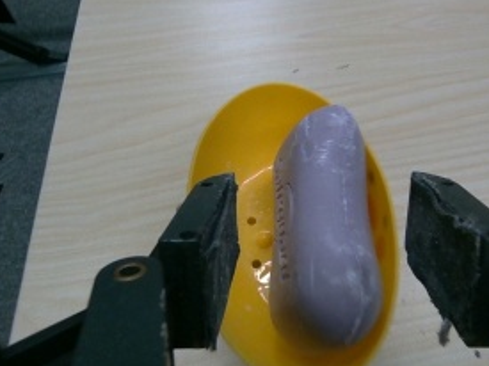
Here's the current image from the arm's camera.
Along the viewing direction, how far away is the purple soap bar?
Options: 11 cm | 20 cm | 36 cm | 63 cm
11 cm
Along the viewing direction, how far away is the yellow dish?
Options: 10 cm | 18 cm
18 cm
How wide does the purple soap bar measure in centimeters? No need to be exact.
3 cm
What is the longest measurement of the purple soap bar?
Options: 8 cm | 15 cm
8 cm
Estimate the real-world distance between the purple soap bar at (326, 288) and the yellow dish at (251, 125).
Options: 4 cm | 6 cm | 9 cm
9 cm
